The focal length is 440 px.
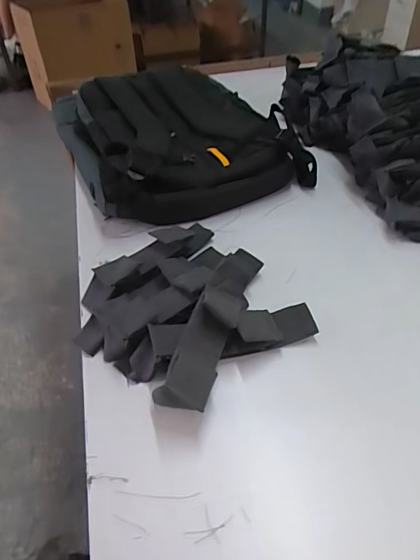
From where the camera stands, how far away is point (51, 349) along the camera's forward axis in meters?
1.608

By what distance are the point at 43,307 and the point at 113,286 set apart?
1405 mm

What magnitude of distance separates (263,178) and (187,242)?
189mm

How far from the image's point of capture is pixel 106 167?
772 mm

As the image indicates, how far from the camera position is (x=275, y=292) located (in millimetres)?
576

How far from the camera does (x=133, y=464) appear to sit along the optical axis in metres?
0.422

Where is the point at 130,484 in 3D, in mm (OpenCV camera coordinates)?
(-73, 188, 409)

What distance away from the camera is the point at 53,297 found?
187.5 cm

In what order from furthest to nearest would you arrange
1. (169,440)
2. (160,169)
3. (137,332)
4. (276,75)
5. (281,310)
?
(276,75) > (160,169) > (281,310) > (137,332) > (169,440)

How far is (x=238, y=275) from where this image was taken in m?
0.546

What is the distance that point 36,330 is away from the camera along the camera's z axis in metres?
1.696

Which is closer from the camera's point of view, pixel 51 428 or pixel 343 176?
pixel 343 176

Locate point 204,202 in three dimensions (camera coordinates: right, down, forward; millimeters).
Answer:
(-8, -123, 705)

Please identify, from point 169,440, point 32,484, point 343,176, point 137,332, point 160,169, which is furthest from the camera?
point 32,484

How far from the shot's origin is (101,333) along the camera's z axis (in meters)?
0.523

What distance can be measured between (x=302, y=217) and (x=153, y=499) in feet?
1.554

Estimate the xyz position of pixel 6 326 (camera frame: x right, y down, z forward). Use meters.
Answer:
(-0.821, 0.189, 1.795)

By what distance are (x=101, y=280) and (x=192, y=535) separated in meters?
0.319

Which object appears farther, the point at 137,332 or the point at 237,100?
the point at 237,100

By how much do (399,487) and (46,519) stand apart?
3.270 ft

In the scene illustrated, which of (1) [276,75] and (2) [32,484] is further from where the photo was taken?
(1) [276,75]

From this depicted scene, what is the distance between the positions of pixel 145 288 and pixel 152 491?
26.4 centimetres

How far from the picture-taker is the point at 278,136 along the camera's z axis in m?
0.738
